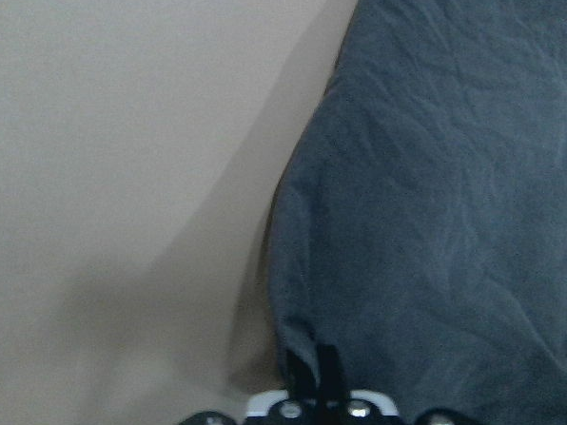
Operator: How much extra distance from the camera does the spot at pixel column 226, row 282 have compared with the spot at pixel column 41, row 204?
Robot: 0.030 m
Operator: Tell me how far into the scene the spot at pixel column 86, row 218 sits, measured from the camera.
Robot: 0.141 m
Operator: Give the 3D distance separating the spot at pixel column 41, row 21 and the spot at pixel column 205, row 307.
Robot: 0.108 m
